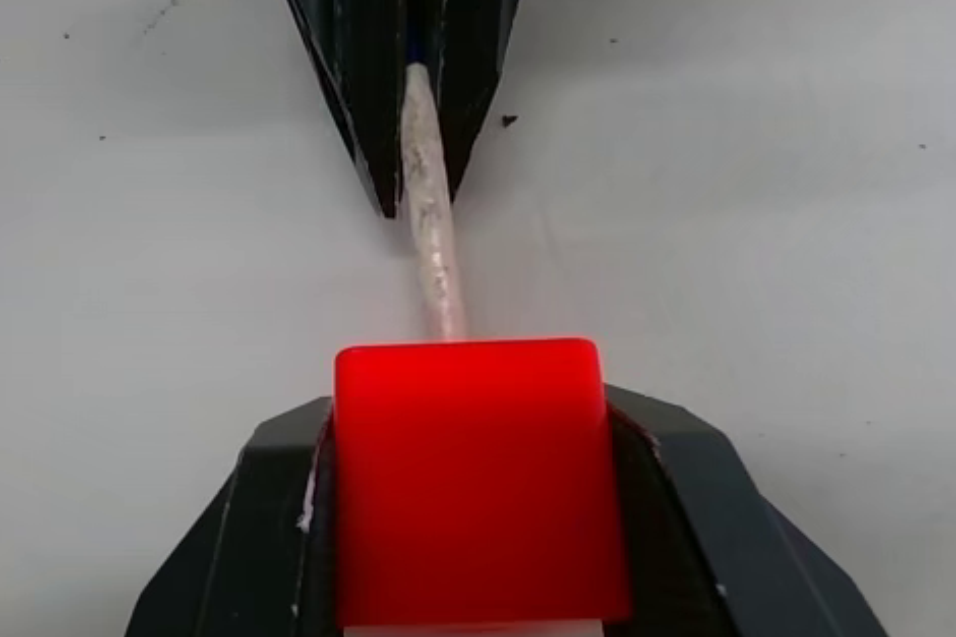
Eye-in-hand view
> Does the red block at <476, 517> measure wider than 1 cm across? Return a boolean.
true
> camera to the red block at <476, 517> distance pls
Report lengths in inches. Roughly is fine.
roughly 3 in
